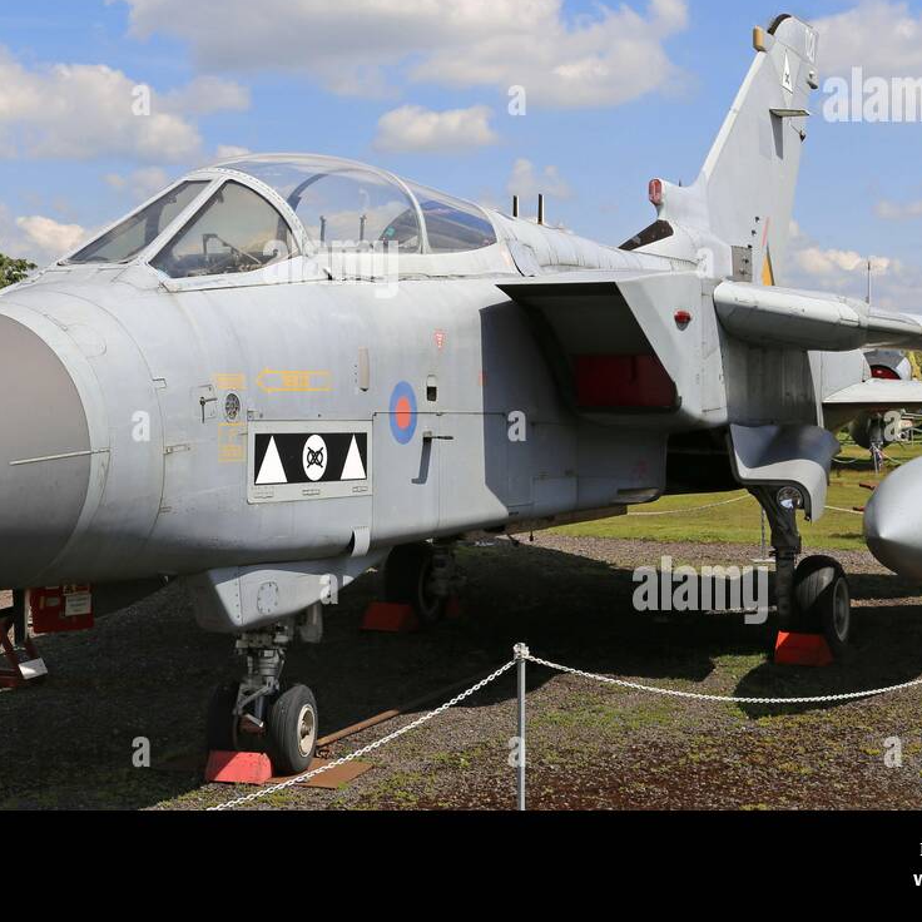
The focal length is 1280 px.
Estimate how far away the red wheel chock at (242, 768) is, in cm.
625.4
